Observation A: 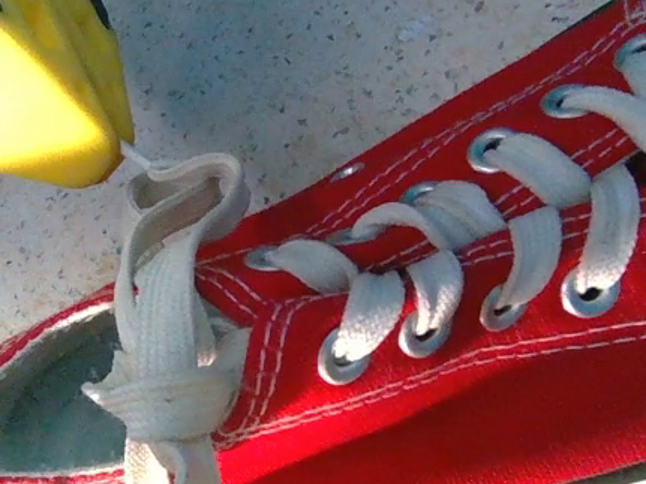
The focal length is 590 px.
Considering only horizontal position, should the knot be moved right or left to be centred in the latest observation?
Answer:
right
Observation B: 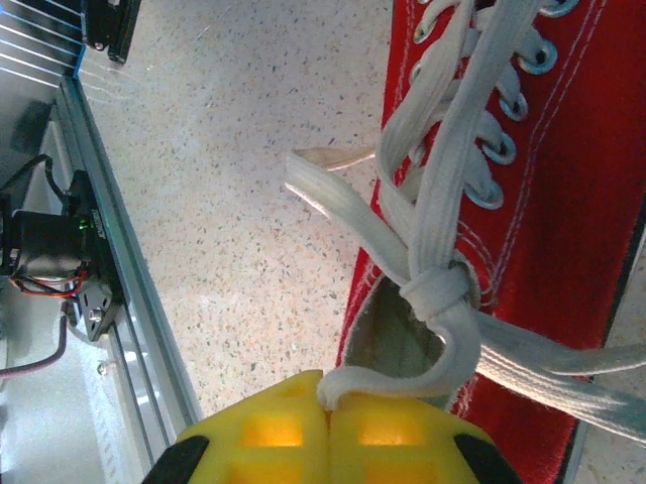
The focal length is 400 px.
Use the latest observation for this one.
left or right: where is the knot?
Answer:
right
